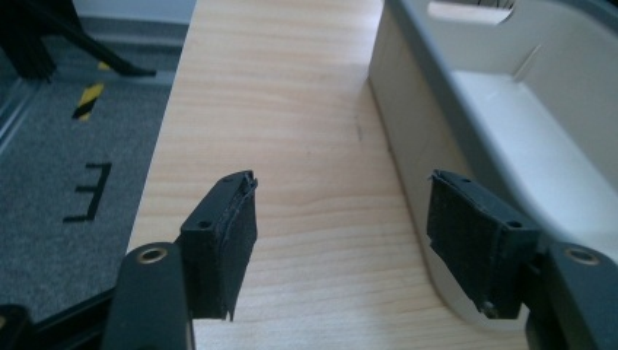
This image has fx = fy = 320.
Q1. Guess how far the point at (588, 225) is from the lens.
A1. That's 22.4 cm.

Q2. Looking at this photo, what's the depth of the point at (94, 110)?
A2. Looks like 106.1 cm.

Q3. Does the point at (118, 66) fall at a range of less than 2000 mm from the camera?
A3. yep

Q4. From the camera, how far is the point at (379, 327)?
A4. Looks like 16.2 cm.

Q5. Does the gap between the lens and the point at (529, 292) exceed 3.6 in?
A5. nope

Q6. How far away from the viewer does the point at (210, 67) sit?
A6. Close to 28.4 cm.

